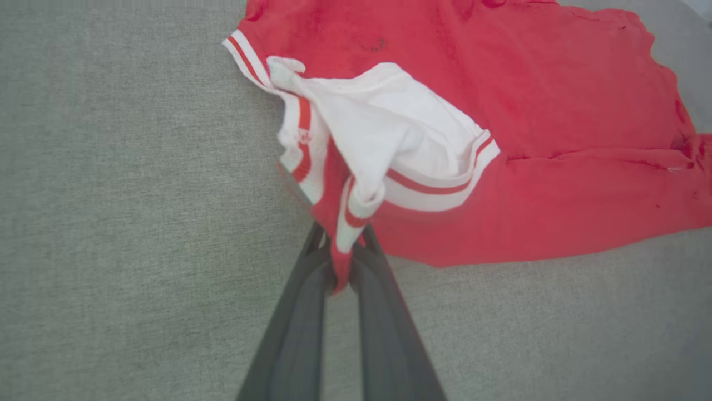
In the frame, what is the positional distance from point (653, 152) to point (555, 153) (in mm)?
120

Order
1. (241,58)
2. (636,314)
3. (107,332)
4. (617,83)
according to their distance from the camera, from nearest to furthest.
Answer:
(107,332)
(241,58)
(636,314)
(617,83)

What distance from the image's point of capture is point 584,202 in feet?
0.692

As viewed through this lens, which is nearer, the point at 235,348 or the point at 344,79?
the point at 235,348

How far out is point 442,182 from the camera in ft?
0.446

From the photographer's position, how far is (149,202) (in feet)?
0.492

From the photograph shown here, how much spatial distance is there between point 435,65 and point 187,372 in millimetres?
252

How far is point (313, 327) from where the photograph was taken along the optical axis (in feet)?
0.200

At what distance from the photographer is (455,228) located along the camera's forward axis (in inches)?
6.91

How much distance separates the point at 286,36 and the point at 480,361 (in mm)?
246

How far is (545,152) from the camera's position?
21.6 centimetres

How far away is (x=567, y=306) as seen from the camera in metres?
0.193

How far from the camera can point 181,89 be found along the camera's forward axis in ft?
0.567

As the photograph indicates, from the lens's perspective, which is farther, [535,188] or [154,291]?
[535,188]

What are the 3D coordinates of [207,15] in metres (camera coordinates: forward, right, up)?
(0.194, -0.107, 0.125)

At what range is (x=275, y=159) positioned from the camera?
0.171 metres

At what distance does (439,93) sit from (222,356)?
0.216 metres

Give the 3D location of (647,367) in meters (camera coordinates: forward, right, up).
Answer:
(0.208, 0.243, -0.150)

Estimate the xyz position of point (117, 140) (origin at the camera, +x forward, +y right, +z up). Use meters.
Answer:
(0.156, -0.139, 0.028)

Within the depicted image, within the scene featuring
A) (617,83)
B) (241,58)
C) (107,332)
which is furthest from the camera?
(617,83)

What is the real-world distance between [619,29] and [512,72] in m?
0.187

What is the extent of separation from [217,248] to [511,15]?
31.6cm

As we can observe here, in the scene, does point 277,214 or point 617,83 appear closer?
point 277,214
